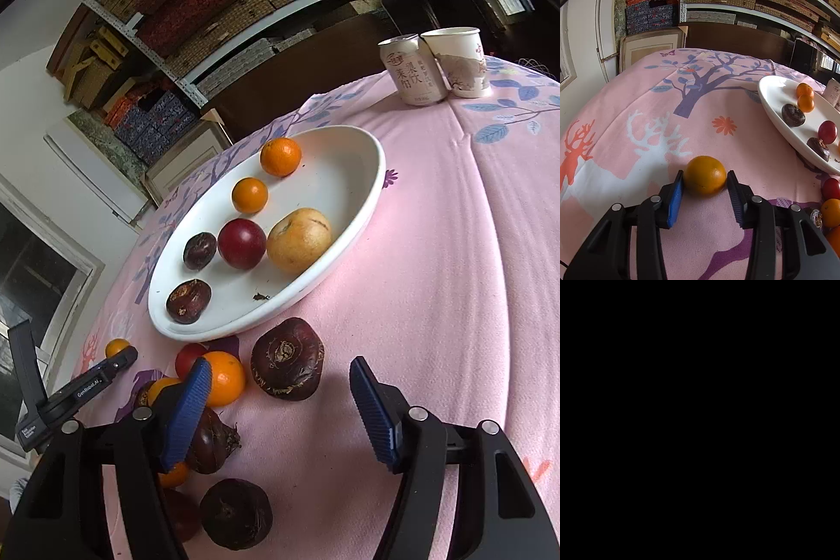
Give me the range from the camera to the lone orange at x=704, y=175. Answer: roughly 0.096 metres
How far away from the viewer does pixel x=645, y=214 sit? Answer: roughly 0.062 metres
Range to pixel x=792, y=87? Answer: roughly 0.239 metres
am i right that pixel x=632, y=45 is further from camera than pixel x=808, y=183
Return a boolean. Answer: true
